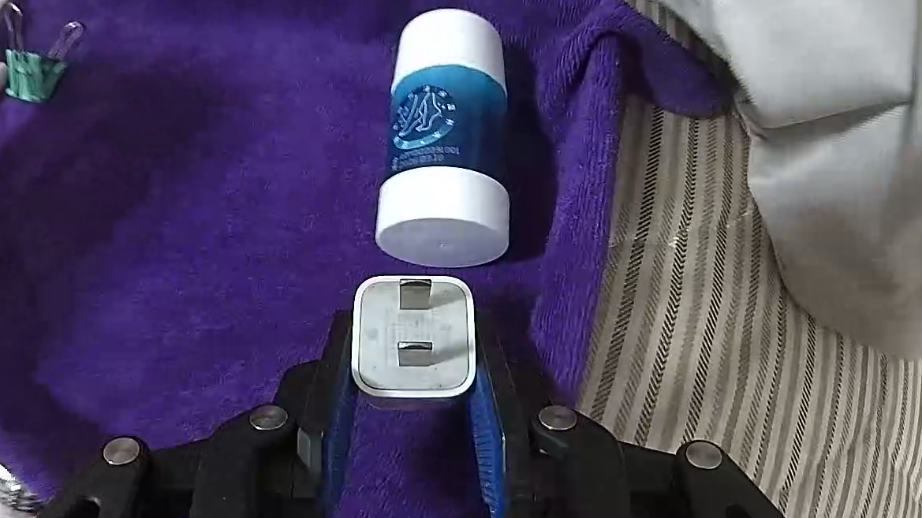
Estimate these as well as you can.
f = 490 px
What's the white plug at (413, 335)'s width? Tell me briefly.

Just about 26 millimetres.

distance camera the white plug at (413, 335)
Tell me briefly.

Around 102 millimetres.

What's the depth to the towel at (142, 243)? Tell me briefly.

I'd estimate 157 millimetres.

